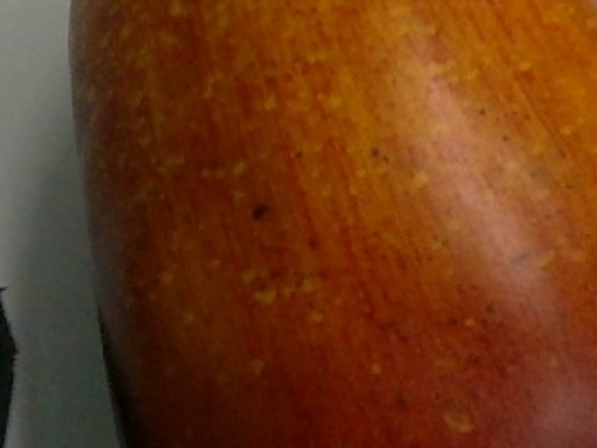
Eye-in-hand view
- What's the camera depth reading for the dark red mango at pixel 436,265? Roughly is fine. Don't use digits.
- six centimetres
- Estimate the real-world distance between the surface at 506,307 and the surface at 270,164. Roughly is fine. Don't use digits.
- two centimetres
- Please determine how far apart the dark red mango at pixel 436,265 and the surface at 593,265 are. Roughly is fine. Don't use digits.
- one centimetre
